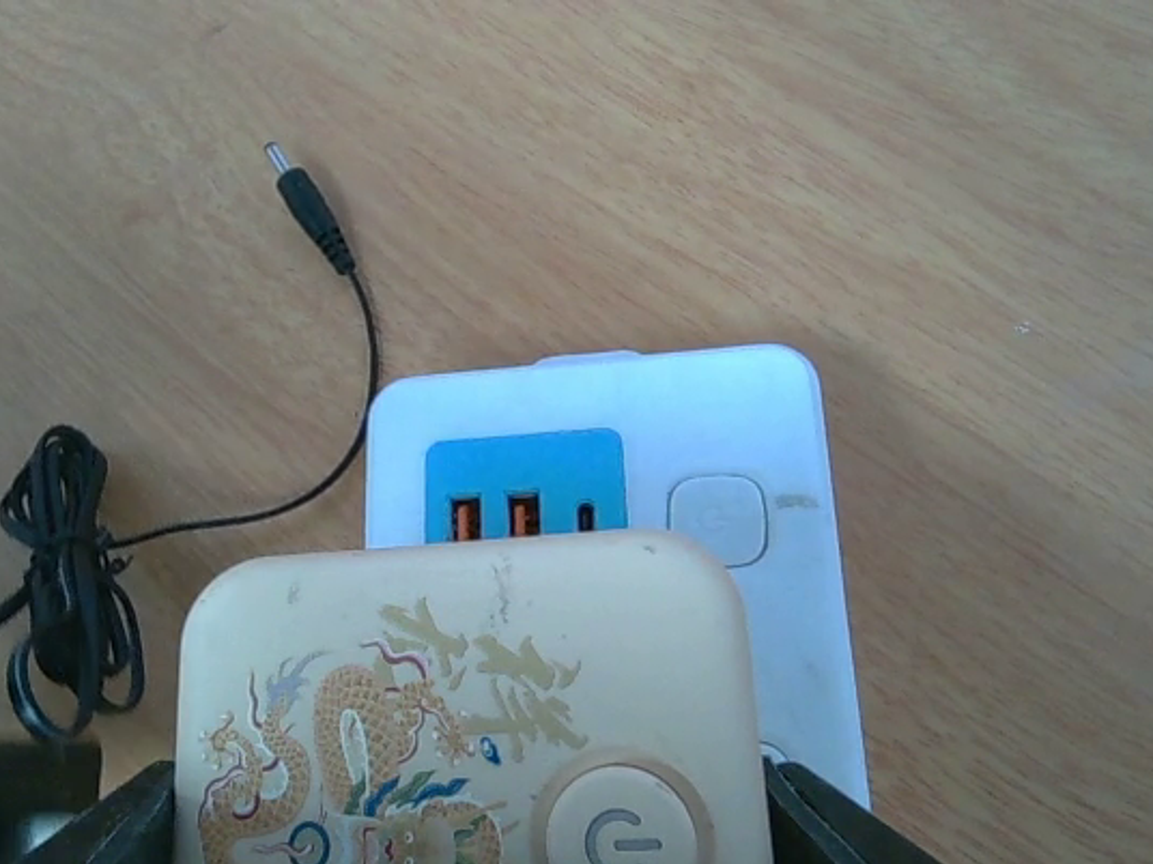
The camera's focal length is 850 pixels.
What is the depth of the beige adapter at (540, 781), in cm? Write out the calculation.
Physical size ≈ 5.4 cm
Opposite edges: (175, 781), (764, 781)
Size in the image = 764 - 175 = 589 px
Depth = focal length × physical size / size in the image = 850 × 5.4 / 589 = 7.8 cm
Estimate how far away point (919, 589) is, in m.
0.15
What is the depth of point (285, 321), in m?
0.20
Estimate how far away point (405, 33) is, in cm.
21.1
